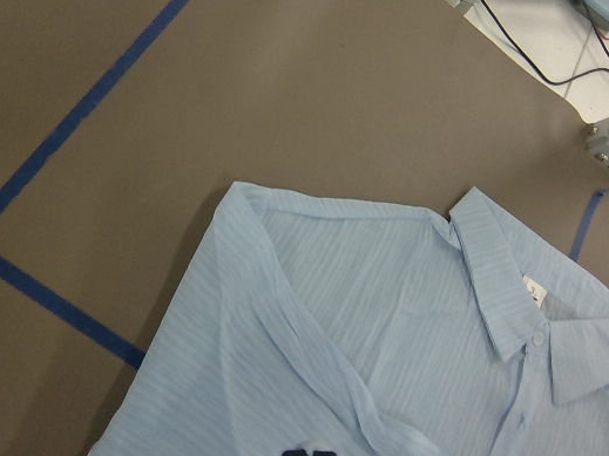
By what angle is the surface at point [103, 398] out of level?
Approx. 0 deg.
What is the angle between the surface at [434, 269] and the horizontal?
Approx. 1 deg.
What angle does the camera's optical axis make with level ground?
Approx. 63 deg.
